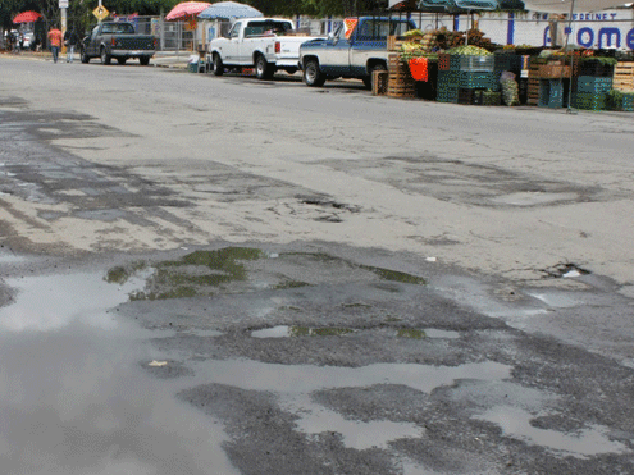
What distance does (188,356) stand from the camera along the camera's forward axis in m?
5.39

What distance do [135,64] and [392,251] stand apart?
40703 millimetres

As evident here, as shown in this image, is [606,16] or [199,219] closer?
[199,219]

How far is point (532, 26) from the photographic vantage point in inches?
1382

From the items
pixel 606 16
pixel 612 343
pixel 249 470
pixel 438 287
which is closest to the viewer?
pixel 249 470

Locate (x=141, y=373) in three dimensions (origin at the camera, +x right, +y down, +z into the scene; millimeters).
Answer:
(-846, 656, 5135)

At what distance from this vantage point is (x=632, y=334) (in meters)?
6.09

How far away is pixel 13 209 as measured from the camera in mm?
9381

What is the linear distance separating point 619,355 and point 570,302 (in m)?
1.07

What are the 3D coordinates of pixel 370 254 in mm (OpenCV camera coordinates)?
(385, 122, 7920)

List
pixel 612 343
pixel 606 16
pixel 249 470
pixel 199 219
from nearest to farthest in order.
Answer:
pixel 249 470
pixel 612 343
pixel 199 219
pixel 606 16

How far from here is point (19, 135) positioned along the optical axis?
15465 millimetres

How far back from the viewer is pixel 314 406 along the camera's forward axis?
188 inches

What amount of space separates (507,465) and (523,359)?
139 centimetres

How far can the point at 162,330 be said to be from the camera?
19.1 ft

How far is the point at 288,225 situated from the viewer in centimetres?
891

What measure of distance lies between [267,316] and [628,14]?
28.6 m

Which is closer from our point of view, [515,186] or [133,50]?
[515,186]

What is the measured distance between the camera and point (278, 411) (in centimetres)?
468

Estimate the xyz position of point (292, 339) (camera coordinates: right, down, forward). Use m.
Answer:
(-0.13, 0.54, 5.73)

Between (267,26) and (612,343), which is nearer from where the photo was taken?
(612,343)

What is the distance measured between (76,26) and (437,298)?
64252 millimetres

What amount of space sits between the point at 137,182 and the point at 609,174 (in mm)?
5153
